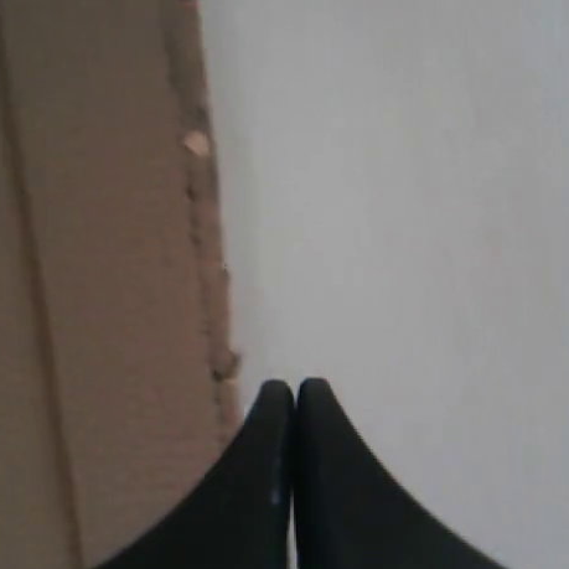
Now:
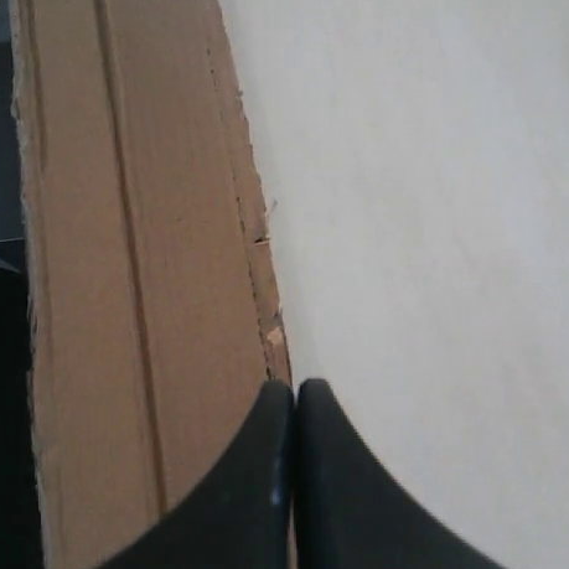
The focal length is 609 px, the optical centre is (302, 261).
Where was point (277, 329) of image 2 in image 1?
[194, 137]
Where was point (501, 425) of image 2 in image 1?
[459, 287]
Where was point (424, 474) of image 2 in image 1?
[358, 333]
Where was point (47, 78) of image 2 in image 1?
out of view
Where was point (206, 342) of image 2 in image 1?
[90, 143]
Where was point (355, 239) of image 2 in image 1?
[318, 26]
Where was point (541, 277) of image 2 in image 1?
[549, 111]
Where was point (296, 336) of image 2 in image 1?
[221, 150]
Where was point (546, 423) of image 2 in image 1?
[511, 289]
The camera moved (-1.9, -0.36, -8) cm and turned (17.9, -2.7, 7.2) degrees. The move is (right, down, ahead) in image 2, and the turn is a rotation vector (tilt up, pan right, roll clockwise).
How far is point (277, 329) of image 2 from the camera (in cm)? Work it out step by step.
Match in image 1: (194, 137)
Lens distortion: small
Without the rotation = (194, 137) rotated by (-17.9, 2.7, -7.2) degrees = (222, 341)
Shift in x = 222 - 277 = -55 px
Pixels from centre = 222 - 302 = -80 px
Depth = (focal length * move right - pixels from centre * move ahead) / shift = (609 * (-1.9) - (-80) * (-8)) / (-55) = (-1157.1 - 640) / (-55) = -1797.1 / (-55) = 32.7 cm
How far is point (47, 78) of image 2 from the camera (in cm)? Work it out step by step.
Match in image 1: out of view, so can't triangulate
Depth: about 34.0 cm
